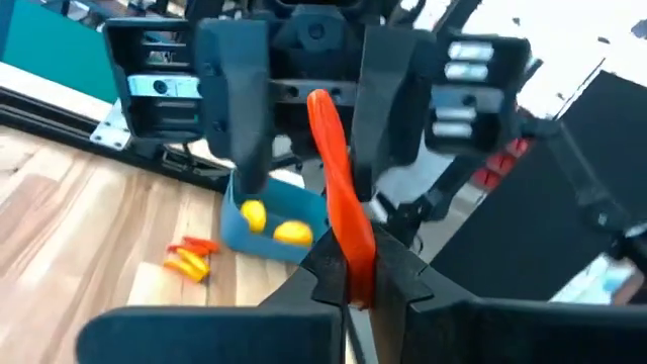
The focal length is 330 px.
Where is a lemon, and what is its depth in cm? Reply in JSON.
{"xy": [293, 233], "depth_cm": 56.5}
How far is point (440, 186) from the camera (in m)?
0.780
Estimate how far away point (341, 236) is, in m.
0.083
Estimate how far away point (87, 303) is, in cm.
35.2
